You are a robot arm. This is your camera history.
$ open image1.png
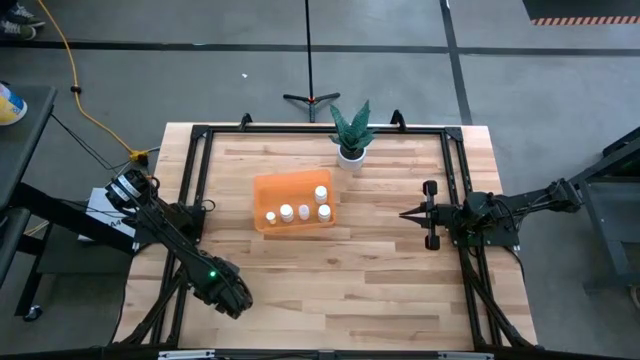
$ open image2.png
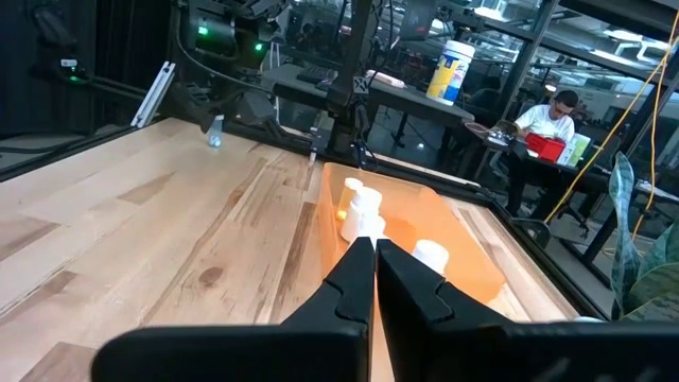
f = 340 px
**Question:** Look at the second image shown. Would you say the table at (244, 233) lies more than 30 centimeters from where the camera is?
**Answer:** yes

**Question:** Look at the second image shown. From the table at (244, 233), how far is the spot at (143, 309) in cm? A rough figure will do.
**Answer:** about 15 centimeters

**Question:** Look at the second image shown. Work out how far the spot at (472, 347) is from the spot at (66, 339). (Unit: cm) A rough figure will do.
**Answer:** about 30 centimeters

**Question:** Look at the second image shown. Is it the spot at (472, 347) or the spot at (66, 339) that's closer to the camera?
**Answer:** the spot at (472, 347)

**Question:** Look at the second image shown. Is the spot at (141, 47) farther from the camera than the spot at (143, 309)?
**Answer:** yes

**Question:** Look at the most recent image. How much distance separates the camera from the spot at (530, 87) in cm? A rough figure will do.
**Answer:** about 327 centimeters

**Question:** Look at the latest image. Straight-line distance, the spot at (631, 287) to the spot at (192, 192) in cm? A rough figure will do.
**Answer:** about 49 centimeters

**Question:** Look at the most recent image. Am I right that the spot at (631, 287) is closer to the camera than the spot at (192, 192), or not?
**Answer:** yes

